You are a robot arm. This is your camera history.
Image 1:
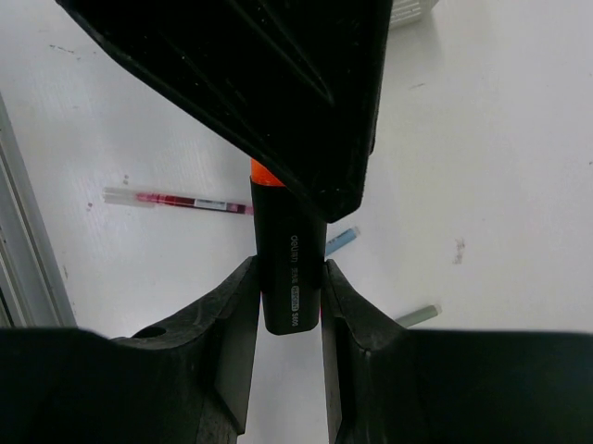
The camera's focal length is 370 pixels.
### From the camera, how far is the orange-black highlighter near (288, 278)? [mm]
The camera is 139 millimetres from the orange-black highlighter near (288, 278).

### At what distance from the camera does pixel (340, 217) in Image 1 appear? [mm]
Maybe 103 millimetres.

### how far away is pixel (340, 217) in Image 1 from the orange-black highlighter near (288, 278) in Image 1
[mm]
46 millimetres or so.

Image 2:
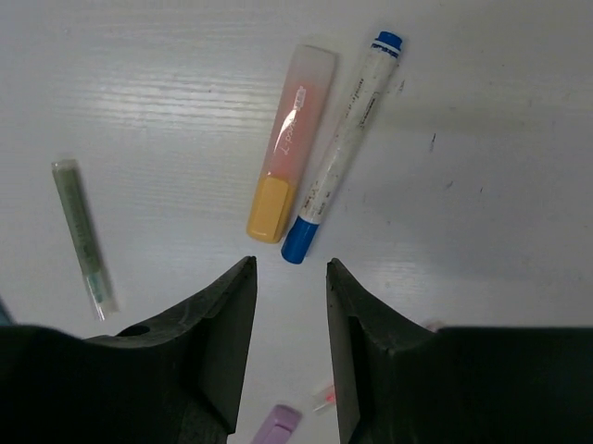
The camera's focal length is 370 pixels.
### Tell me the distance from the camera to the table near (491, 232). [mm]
229 millimetres.

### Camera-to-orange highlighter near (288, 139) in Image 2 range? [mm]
Close to 212 millimetres.

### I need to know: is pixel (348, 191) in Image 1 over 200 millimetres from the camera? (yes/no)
no

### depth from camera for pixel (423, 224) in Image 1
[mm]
It's roughly 372 millimetres from the lens.

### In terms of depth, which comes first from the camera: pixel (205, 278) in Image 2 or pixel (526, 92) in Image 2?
pixel (526, 92) in Image 2

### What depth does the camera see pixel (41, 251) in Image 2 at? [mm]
Depth: 264 millimetres.

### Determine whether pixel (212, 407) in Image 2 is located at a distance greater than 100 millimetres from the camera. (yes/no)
no

